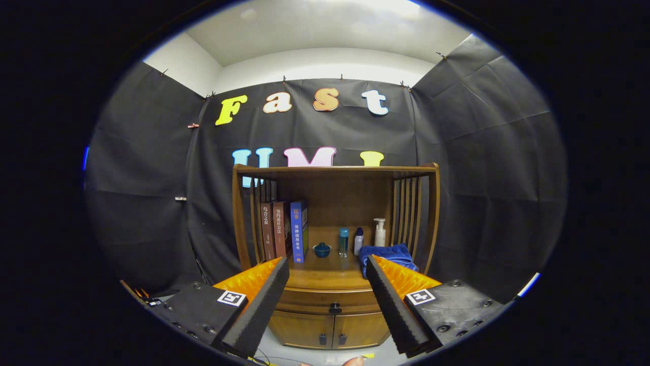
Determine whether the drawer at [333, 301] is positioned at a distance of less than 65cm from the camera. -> Yep
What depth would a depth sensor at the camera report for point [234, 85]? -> The camera sees point [234, 85] at a depth of 115.6cm.
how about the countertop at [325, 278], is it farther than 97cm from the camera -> Nope
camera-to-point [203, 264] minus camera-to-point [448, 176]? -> In this image, point [203, 264] is behind point [448, 176] by roughly 14.5cm.
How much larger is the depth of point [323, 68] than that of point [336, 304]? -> Point [323, 68] is farther from the camera than point [336, 304] by 79.9cm.
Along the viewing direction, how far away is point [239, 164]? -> The distance between the lens and point [239, 164] is 42.3cm.
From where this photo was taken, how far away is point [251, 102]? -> In camera coordinates, point [251, 102] has a depth of 111.5cm.
